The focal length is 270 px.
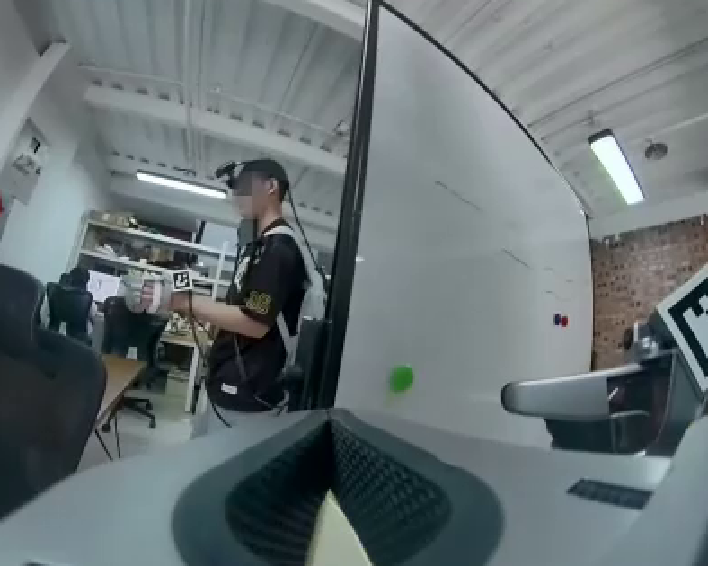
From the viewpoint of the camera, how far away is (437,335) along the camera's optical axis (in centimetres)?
35.3

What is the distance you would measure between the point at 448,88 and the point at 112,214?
4.311 m

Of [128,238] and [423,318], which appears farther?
[128,238]

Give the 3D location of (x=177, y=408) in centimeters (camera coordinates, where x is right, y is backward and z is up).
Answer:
(-181.0, -234.1, -133.9)

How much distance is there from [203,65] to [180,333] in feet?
8.942

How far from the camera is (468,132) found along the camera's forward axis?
1.516 feet

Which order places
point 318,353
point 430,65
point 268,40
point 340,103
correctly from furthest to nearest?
1. point 340,103
2. point 268,40
3. point 430,65
4. point 318,353

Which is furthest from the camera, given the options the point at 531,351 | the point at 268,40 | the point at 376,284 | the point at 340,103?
the point at 340,103

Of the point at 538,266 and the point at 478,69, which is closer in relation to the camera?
the point at 538,266

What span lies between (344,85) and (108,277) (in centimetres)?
360.0

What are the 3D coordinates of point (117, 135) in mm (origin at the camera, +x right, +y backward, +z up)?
(-3107, -2538, 1970)

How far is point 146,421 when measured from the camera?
1.892 metres

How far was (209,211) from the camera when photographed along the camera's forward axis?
156.18 inches

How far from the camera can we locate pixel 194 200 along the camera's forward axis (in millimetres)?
3849

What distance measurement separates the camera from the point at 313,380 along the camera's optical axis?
244 mm

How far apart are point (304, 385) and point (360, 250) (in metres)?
0.150

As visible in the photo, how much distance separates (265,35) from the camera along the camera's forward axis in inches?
58.08

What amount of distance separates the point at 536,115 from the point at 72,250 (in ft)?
18.432

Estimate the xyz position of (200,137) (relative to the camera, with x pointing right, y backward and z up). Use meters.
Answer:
(-1.827, -2.706, 1.766)

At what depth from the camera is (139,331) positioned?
1.775 meters

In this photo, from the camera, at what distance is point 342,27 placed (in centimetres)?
124.8

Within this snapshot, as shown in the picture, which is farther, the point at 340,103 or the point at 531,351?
the point at 340,103

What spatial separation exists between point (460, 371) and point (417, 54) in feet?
1.822
